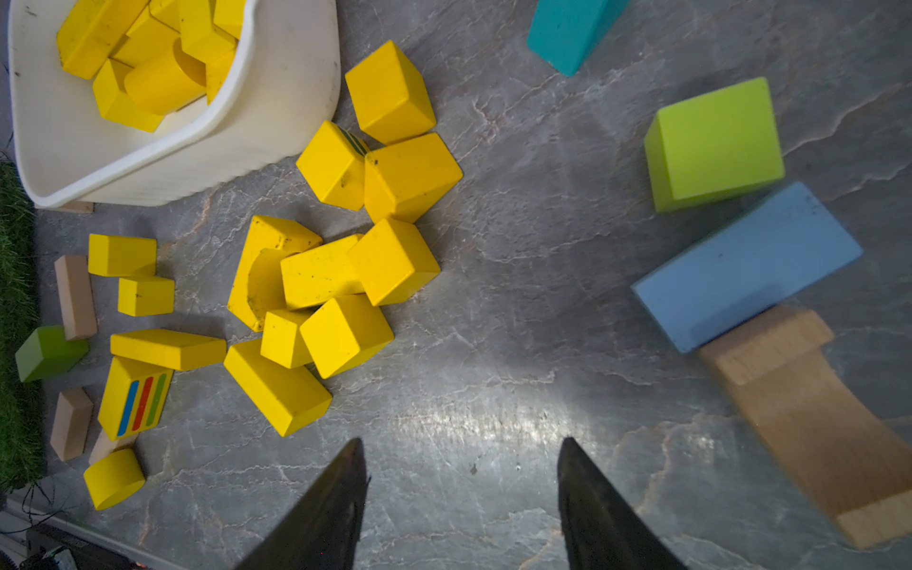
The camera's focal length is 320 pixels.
Question: If I want the jaws centered on the rounded block @ (x=115, y=478) vertically in the wrist view, how far up or down do I go?
Answer: 17.2 cm down in the tool frame.

Question: How far do I need to slide sideways to line up with the cube @ (x=387, y=90)?
Answer: Just about 3.4 cm left.

Question: Relative to the TCP, is the rounded block @ (x=115, y=478) off to the right? Answer yes or no.
Answer: no

Question: How far does the hand have to reach forward to get level with the rounded block @ (x=115, y=478)?
Answer: 10.5 cm from the fingertips.

Question: What distance along the pointing axis separates the jaws from the cube @ (x=387, y=90)?
Answer: About 10.8 cm, forward only.

